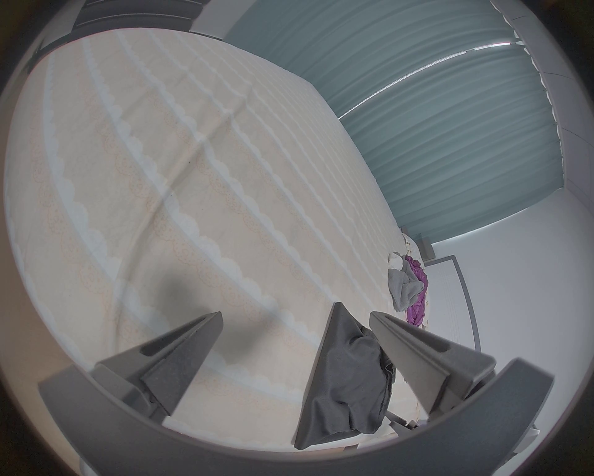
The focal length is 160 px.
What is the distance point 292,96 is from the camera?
18.16 inches

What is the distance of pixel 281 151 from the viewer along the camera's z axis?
27.5cm

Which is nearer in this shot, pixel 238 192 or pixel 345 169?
pixel 238 192

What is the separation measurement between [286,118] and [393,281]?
61.0 cm

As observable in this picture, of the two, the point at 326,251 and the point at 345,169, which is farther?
the point at 345,169

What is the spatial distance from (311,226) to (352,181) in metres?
0.404

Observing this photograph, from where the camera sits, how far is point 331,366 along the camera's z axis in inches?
7.30

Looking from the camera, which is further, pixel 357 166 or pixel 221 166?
pixel 357 166

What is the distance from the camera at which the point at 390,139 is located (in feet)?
3.818

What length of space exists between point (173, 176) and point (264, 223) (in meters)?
0.115

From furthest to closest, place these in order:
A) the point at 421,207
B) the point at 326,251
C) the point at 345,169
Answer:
the point at 421,207 → the point at 345,169 → the point at 326,251

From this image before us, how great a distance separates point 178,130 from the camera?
138mm

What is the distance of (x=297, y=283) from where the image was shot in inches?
8.12

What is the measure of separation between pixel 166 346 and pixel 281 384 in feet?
0.494

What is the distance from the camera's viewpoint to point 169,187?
12.2cm

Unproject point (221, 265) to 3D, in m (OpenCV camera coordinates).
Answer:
(-0.071, 0.025, 0.141)

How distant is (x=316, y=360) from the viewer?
0.185 meters

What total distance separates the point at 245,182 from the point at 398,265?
25.76 inches

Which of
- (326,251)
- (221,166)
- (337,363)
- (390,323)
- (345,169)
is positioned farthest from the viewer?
(345,169)

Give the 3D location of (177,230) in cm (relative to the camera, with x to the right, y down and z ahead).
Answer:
(-10.3, -0.7, 12.0)

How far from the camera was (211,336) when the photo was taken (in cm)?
8.0

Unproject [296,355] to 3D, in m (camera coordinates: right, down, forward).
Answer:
(0.000, 0.139, 0.166)

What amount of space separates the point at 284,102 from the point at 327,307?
0.525 m
